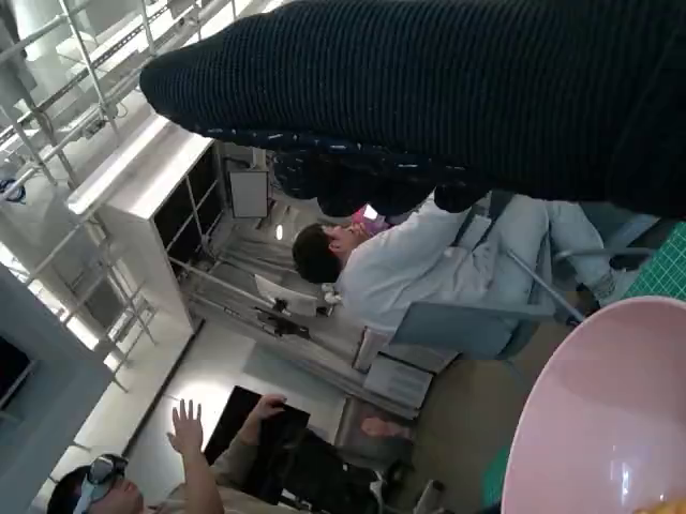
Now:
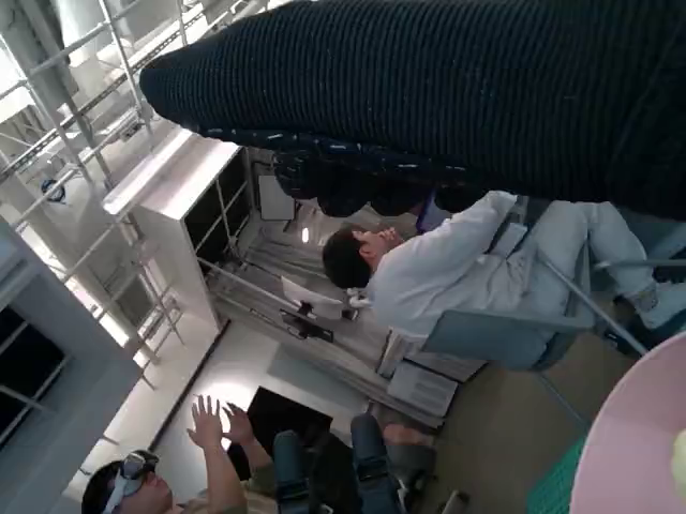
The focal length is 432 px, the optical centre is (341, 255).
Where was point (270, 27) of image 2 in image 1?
on the gripper
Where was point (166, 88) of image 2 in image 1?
on the gripper
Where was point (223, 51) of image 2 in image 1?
on the gripper
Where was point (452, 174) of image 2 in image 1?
on the gripper
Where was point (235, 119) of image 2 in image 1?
on the gripper
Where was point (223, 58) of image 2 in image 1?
on the gripper
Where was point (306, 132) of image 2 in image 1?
on the gripper
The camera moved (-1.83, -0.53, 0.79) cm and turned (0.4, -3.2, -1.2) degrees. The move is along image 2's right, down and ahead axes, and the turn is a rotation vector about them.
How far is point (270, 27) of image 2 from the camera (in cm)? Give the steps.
Same point in image 1: it moves with the camera, so can't triangulate
Estimated depth ≈ 7.7 cm
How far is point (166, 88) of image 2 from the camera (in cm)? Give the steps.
Same point in image 1: it moves with the camera, so can't triangulate
Estimated depth ≈ 8.6 cm
